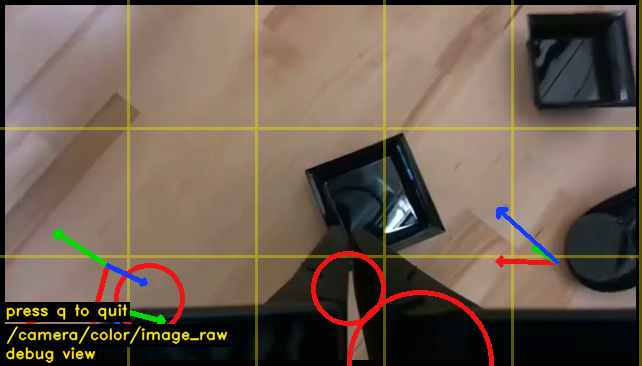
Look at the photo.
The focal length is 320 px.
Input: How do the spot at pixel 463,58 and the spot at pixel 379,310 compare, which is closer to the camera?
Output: spot at pixel 379,310
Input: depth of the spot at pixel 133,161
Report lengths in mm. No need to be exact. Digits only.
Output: 199
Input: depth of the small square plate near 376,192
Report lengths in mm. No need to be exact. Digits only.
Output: 189
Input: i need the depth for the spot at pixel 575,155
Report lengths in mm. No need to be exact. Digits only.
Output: 201
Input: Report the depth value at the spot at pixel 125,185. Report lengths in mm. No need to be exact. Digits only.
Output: 198
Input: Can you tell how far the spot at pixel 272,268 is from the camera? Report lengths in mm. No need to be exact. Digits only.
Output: 193
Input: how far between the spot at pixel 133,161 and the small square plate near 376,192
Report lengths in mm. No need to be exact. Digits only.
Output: 153
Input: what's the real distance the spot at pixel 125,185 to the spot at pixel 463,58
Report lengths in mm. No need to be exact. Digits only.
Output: 232
